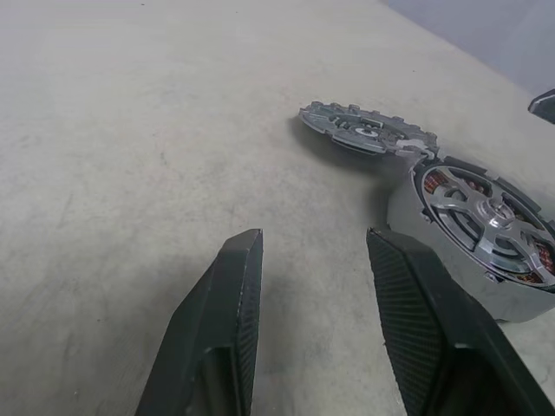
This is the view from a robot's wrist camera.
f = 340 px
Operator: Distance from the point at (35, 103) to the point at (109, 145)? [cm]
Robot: Around 4.1 cm.
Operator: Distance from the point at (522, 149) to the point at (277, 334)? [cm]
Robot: Around 31.5 cm.
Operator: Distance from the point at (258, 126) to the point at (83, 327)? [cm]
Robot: Around 13.9 cm.
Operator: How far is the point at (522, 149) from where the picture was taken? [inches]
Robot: Around 12.1 in.
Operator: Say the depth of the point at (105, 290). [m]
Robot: Around 0.105 m.
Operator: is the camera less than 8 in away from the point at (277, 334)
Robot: Yes.
